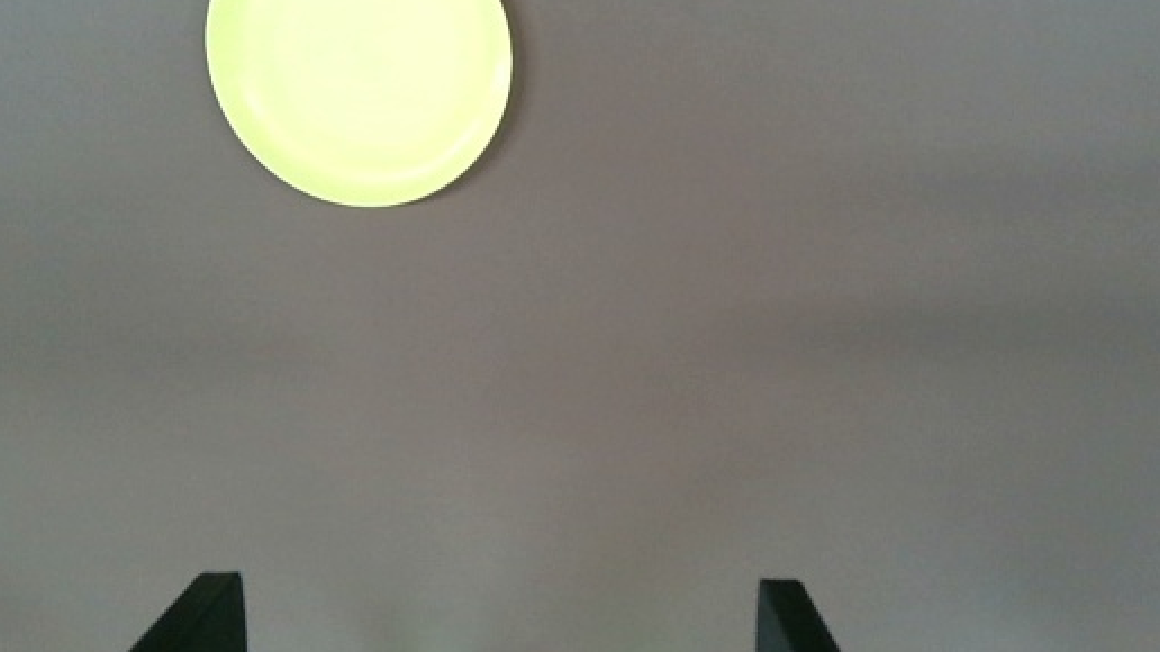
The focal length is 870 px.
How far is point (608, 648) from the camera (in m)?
0.69
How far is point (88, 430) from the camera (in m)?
0.64
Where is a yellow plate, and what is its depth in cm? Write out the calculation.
Pixel: (360, 43)
Endpoints: (207, 49), (509, 49)
Apparent size = 509 - 207 = 302 px
Actual size ≈ 18.5 cm
Depth = focal length · actual size / apparent size = 870 · 18.5 / 302 = 53.3 cm
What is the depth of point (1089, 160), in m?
0.55
